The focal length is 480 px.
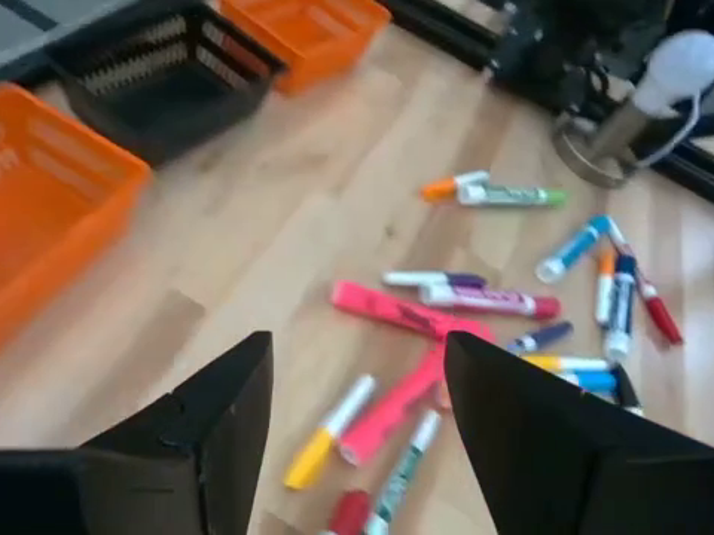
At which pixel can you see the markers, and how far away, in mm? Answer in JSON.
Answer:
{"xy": [438, 297], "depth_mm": 369}

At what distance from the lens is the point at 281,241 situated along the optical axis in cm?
36.4

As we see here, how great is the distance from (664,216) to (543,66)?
219mm

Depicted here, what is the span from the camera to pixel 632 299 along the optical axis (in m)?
0.442

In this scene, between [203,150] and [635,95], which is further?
[635,95]

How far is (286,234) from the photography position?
0.369 m

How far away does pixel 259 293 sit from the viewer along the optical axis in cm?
33.2

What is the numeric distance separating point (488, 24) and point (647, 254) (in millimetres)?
384

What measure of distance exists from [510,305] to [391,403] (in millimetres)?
139

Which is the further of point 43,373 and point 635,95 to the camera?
point 635,95

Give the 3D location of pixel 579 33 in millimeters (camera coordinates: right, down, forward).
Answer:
(246, -260, 554)

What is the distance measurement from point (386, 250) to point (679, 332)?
27.3 centimetres

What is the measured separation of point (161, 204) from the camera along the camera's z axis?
13.62 inches

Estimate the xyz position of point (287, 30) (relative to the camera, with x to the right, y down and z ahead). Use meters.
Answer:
(-0.076, -0.260, 0.523)

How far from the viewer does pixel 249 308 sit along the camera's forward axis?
1.062 ft

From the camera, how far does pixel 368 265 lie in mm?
379

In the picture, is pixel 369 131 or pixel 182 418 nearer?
pixel 182 418

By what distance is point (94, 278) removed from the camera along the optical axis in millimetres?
297
